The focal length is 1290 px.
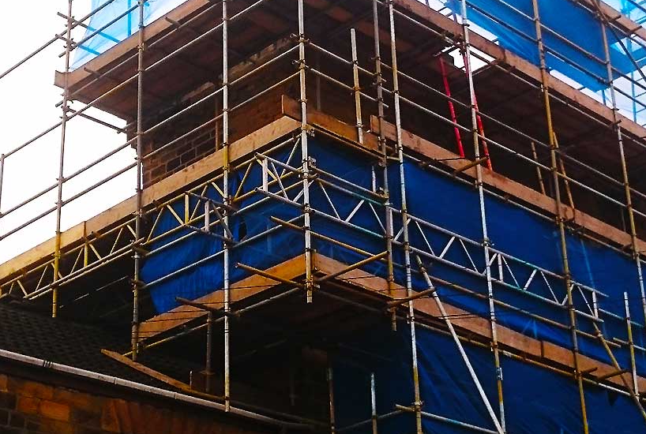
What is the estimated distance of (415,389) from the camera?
1476 centimetres

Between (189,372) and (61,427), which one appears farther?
(189,372)

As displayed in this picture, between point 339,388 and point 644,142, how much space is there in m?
8.16

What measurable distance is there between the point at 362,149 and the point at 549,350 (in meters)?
3.76

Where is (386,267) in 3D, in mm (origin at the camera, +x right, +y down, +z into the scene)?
(761, 600, 15405)

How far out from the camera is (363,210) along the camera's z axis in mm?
15797

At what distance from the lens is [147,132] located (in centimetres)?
1763

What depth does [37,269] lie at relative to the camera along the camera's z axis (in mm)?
18658

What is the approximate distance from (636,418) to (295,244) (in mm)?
6183

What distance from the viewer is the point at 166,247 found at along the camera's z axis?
1649cm

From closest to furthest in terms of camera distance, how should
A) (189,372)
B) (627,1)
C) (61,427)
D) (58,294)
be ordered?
(61,427)
(189,372)
(58,294)
(627,1)

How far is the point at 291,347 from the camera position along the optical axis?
52.0ft

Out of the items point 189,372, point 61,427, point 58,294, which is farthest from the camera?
point 58,294

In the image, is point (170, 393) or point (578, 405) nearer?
point (170, 393)

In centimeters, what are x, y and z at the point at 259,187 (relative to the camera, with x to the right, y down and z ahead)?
(-76, -35, 1526)

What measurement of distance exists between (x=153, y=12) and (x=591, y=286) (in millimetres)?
7533

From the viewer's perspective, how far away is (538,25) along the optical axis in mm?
20024

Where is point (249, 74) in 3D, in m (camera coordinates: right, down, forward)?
(-0.96, -1.87, 16.83)

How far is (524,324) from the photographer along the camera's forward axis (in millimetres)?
17026

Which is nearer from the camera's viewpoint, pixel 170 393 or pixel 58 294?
pixel 170 393

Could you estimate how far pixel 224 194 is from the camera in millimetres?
15837

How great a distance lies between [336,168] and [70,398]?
444 centimetres

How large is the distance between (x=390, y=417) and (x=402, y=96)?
471cm
